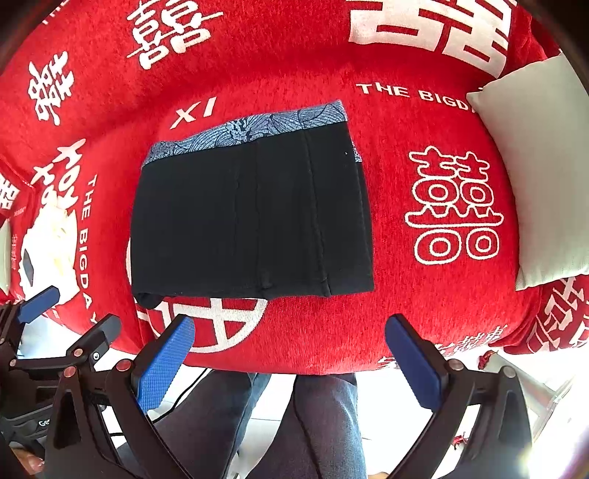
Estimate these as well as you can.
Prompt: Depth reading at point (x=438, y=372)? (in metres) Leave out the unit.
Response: 0.061

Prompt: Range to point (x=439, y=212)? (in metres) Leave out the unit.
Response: 0.268

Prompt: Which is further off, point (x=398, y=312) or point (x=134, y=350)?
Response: point (x=134, y=350)

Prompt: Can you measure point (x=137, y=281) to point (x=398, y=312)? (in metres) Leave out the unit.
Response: 0.344

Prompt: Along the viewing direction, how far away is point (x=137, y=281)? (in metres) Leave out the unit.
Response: 0.242

